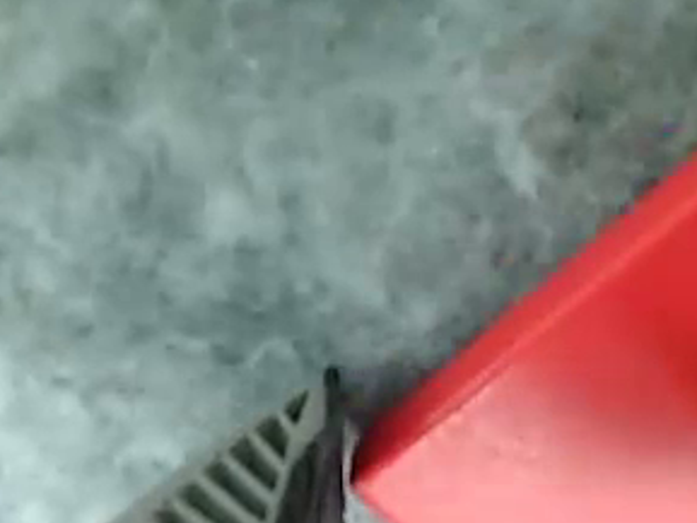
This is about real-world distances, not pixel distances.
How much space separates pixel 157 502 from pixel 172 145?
1.24 inches

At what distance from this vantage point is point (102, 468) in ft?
0.384

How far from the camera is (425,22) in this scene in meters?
0.094

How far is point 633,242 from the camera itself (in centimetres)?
9.5

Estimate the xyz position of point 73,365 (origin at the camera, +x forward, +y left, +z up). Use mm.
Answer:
(112, 27, -10)

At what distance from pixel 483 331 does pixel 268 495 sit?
2.6cm

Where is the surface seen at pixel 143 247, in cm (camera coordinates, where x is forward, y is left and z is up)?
(10.6, 1.9, 0.1)

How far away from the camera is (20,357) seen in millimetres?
112

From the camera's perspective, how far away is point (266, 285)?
10.6cm

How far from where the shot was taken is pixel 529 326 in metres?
0.099

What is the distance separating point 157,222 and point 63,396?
0.073 feet

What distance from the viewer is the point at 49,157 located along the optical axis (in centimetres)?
10.3

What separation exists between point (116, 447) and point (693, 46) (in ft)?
0.227

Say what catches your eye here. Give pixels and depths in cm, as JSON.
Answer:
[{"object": "red triangle", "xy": [669, 473], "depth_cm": 10.3}]

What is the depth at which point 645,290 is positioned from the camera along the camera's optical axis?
95mm
